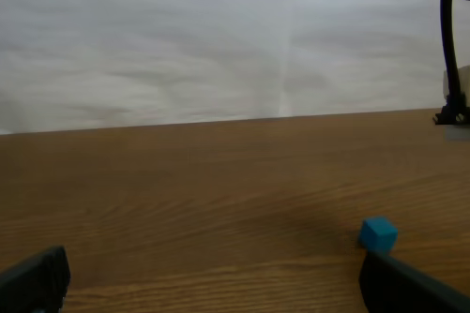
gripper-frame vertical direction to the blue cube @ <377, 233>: down
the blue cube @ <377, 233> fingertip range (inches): 11.6
